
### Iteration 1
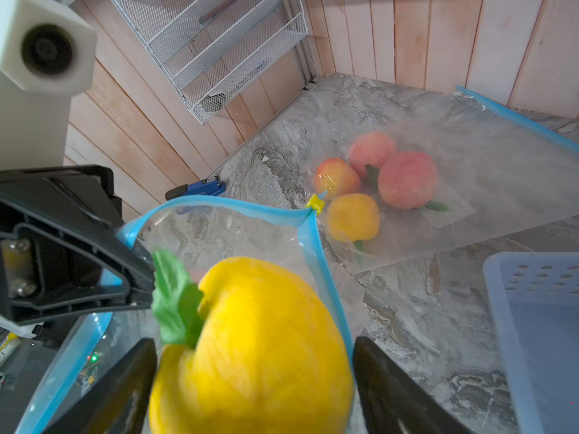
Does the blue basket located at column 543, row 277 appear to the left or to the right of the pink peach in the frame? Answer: right
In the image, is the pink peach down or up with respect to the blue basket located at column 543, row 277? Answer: up
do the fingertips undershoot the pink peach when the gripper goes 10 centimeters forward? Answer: yes

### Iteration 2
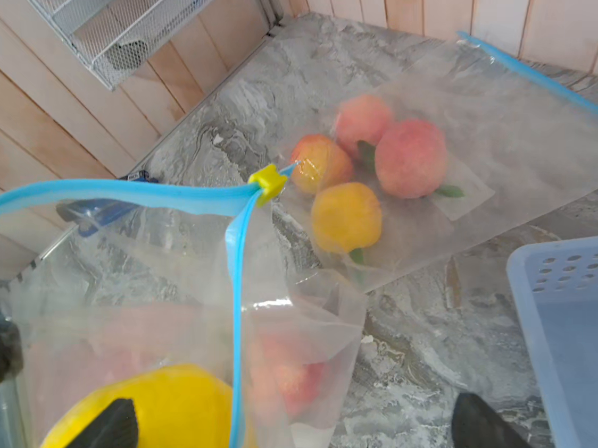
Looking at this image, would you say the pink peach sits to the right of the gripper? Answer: yes
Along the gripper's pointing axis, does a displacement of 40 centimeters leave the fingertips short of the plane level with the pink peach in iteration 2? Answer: no
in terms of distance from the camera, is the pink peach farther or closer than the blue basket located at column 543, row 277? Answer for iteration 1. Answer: farther
